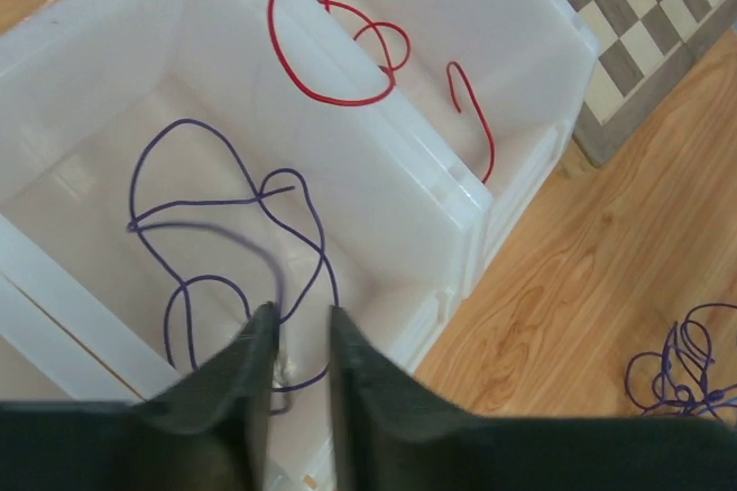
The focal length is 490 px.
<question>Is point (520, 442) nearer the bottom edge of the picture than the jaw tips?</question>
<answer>Yes.</answer>
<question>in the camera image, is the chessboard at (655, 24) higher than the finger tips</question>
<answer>Yes.</answer>
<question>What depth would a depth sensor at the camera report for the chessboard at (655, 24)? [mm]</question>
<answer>Around 334 millimetres.</answer>
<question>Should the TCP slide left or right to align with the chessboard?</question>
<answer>The chessboard? right.</answer>
